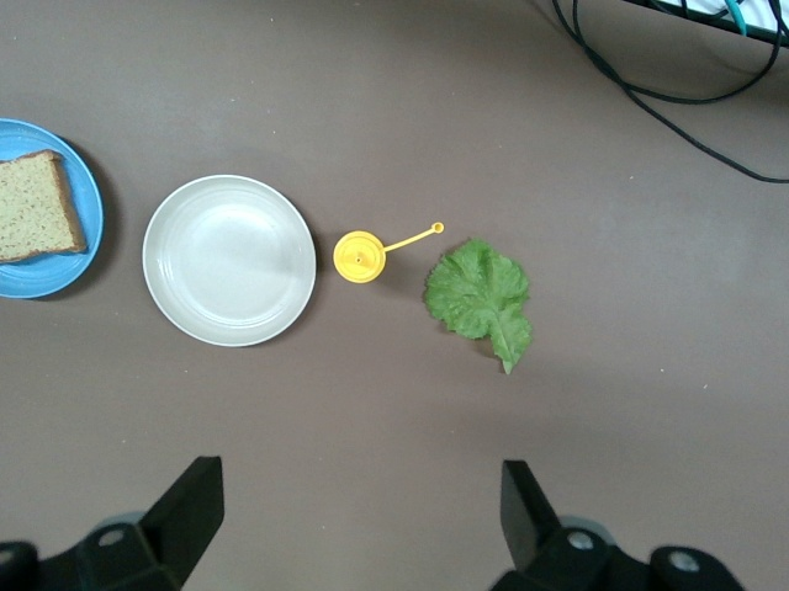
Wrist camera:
the green lettuce leaf height off gripper centerline, wrist view = Up by 0.022 m.
the green lettuce leaf L/R of the jaws = Right.
forward gripper travel left to the green lettuce leaf = 0.419 m.
